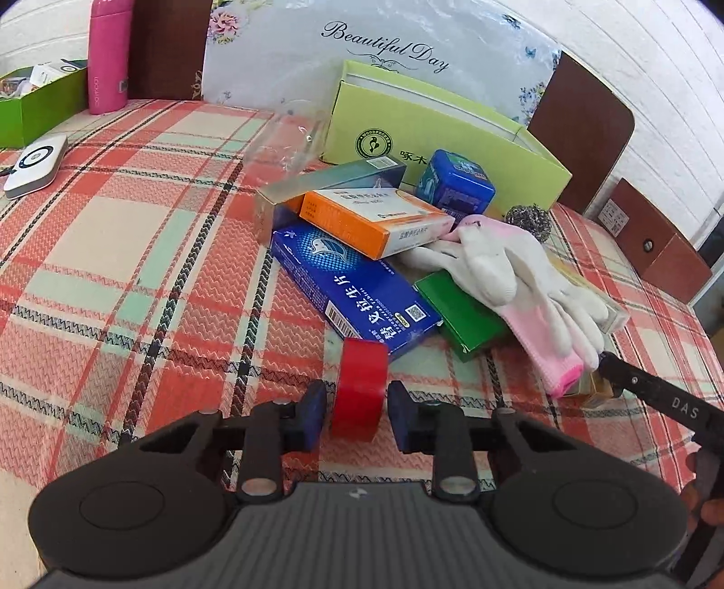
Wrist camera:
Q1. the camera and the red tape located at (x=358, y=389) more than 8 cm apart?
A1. yes

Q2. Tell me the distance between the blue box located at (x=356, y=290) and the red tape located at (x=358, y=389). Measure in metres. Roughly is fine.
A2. about 0.08 m

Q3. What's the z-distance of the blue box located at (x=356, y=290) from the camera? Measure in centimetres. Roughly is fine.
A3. about 20 cm

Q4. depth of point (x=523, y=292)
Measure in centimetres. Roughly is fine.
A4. about 18 cm

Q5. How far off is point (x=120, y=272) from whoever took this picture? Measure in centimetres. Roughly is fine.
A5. about 17 cm

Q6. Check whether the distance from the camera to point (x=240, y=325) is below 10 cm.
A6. no

